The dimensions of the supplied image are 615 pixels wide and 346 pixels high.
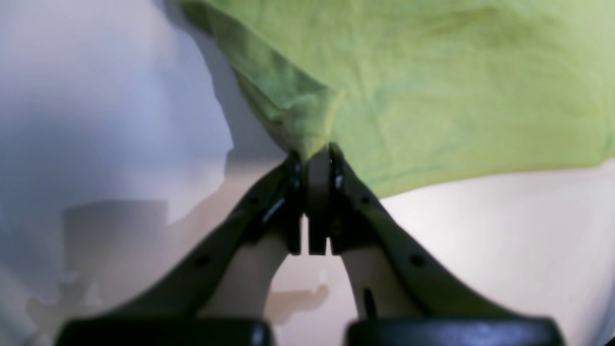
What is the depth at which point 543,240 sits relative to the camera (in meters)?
0.213

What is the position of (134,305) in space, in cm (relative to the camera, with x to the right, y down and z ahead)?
(-3.5, 2.5, 5.0)

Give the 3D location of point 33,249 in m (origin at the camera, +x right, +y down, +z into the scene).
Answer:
(-0.144, 0.038, 0.132)

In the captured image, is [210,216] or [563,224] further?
[563,224]

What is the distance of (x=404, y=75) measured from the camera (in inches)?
6.50

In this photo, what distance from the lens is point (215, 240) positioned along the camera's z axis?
2.67 inches

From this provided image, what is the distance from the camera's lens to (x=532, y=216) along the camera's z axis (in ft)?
0.684

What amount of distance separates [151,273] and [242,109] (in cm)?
10.6

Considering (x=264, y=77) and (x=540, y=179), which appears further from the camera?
(x=540, y=179)

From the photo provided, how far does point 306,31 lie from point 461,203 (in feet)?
0.519

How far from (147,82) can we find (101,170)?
0.052 m

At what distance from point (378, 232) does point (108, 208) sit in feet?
0.474

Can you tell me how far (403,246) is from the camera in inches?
2.62

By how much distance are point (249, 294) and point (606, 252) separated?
1.082 feet

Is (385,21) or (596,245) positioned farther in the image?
(596,245)

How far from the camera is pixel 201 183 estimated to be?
15.0cm

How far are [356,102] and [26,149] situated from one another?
0.175m

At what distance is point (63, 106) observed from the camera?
0.131 m

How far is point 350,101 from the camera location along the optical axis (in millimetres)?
155

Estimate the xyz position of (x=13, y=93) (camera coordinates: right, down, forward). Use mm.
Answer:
(-148, -41, 125)

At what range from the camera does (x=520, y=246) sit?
0.207m
